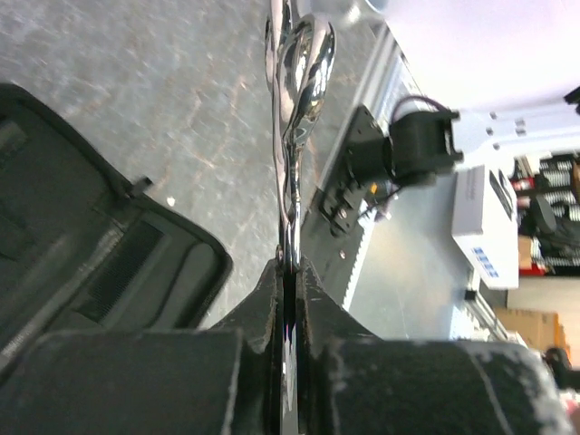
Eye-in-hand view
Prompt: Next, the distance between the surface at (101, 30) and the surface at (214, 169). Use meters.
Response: 0.145m

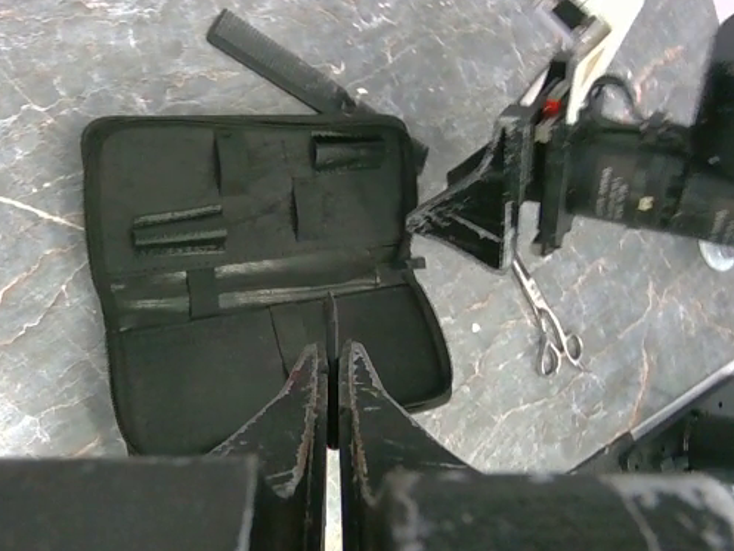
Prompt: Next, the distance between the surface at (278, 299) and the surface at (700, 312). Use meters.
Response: 0.467m

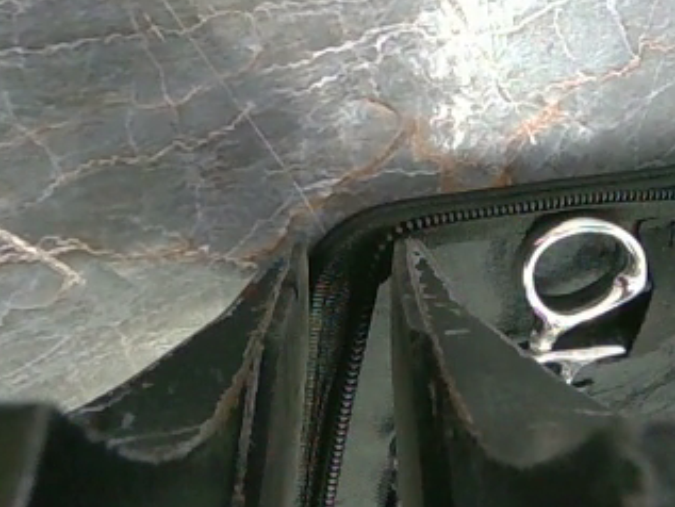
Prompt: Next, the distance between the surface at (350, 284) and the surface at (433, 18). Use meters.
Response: 0.051m

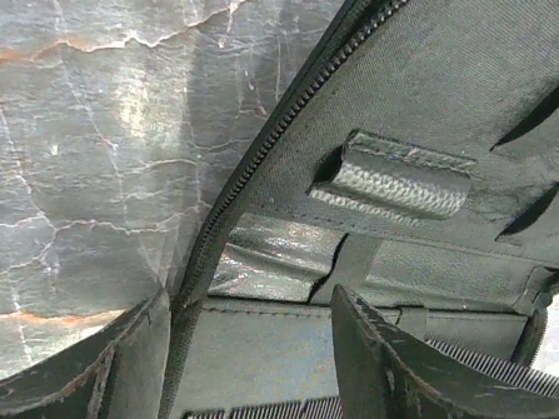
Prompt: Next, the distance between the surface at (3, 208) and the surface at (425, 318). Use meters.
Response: 0.172m

